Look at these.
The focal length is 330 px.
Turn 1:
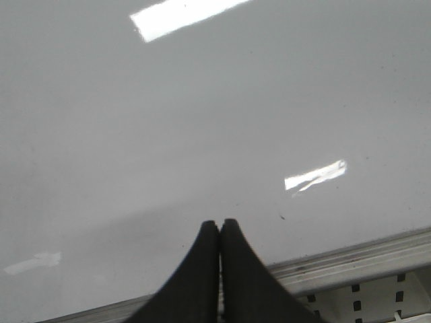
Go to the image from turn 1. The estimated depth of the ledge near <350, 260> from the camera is 19 centimetres.
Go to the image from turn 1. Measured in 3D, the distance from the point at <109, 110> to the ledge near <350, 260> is 17 centimetres.
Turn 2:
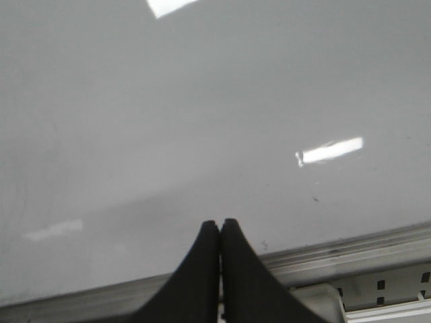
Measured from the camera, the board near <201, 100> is 19 centimetres away.
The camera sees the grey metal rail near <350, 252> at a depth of 18 centimetres.
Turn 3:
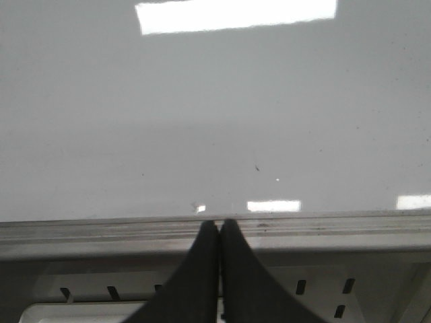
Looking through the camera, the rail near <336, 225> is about 18 centimetres away.
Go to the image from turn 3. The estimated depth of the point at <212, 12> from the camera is 18 centimetres.
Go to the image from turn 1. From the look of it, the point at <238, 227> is 11 centimetres from the camera.
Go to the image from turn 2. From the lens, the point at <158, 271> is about 20 centimetres away.
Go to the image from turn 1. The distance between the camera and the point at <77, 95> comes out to 21 centimetres.
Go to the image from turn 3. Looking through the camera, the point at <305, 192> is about 18 centimetres away.
